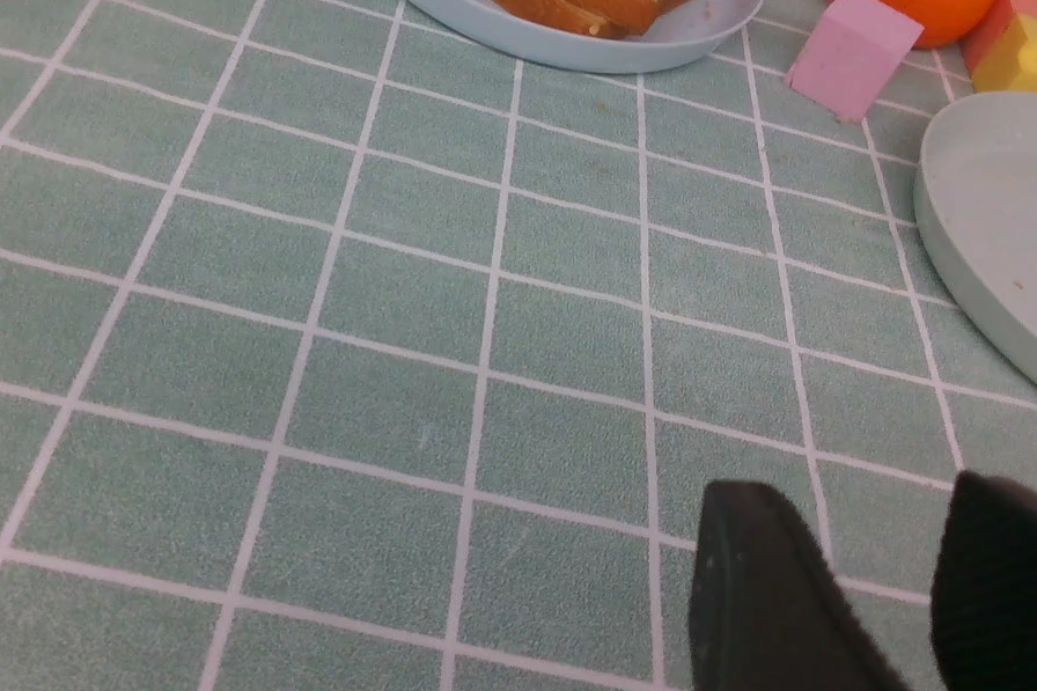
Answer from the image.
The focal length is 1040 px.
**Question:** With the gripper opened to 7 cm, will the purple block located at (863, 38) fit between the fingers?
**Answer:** yep

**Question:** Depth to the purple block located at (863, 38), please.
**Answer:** 15.3 in

